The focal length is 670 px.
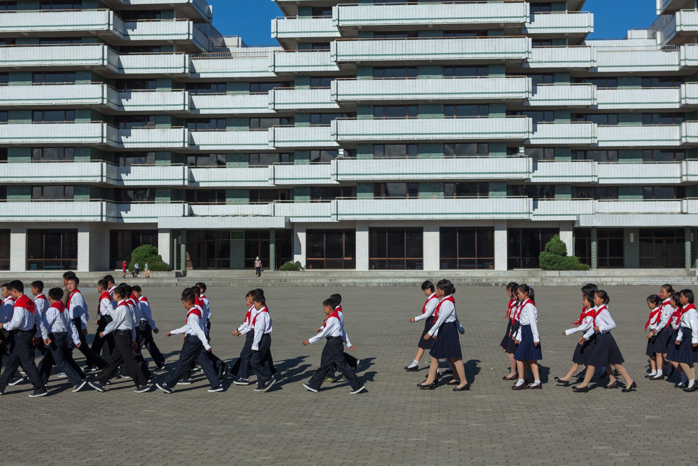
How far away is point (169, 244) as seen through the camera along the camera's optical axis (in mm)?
50812

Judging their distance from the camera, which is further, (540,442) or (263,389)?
(263,389)

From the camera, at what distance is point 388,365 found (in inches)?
545

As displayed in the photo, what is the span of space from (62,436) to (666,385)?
977 centimetres

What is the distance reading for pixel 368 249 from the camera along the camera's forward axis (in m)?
47.8

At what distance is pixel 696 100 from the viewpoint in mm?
48281

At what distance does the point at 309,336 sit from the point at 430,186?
30327mm

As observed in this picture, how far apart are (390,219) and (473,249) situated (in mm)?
6241

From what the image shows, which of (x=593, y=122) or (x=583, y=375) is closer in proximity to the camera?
(x=583, y=375)

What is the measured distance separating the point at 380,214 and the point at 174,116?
18.4 metres

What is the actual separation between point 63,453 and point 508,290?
809cm

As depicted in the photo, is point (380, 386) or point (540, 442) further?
point (380, 386)

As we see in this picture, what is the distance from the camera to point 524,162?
4612 centimetres

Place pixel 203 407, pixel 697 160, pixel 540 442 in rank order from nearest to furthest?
pixel 540 442, pixel 203 407, pixel 697 160

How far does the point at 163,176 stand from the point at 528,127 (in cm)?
2691

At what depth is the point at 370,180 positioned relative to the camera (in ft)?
154

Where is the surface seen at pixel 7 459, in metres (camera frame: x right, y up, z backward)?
(-3.93, -2.61, -7.73)

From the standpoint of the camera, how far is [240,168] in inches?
2071

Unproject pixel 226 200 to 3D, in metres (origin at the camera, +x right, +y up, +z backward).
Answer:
(-9.70, 2.54, -53.06)

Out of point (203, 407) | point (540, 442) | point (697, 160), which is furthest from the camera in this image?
point (697, 160)

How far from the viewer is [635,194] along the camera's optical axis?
5053 centimetres

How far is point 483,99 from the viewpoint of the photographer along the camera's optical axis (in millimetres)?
46281

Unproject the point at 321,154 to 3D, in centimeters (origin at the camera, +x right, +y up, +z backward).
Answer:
(-209, 597, -5112)
